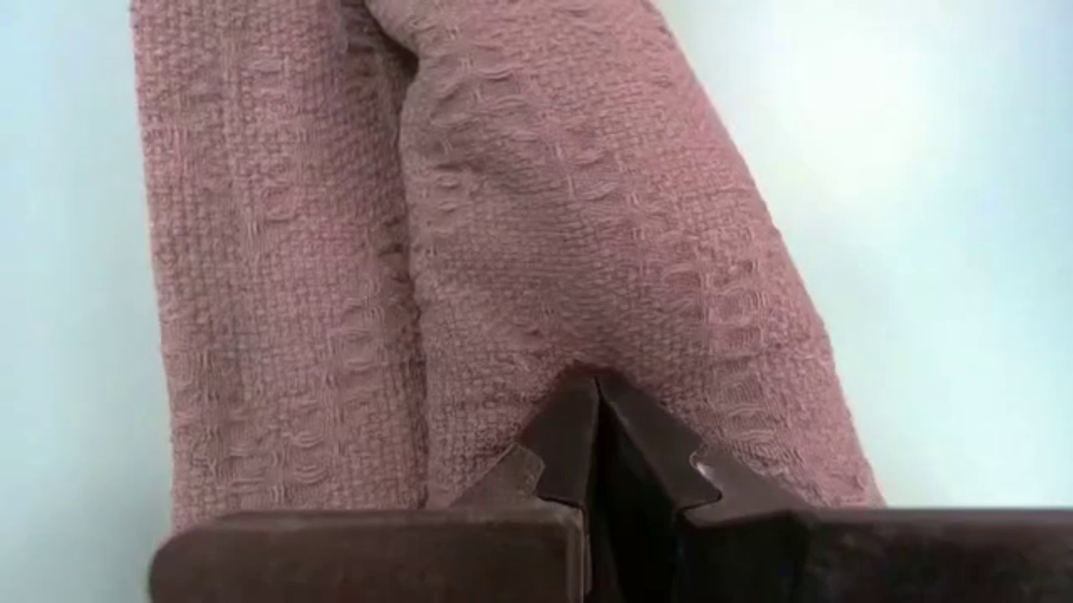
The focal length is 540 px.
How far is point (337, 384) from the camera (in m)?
0.119
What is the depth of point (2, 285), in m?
0.110
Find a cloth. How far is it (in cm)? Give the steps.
Position in the image: (460, 215)
Edges: (154, 263), (783, 243)
Apparent span = √((783 - 154)² + (263 - 243)²) = 629 px
Physical span ≈ 13.3 cm
Distance = focal length · physical span / apparent span = 540 · 13.3 / 629 = 11.4 cm
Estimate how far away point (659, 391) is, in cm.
10.9
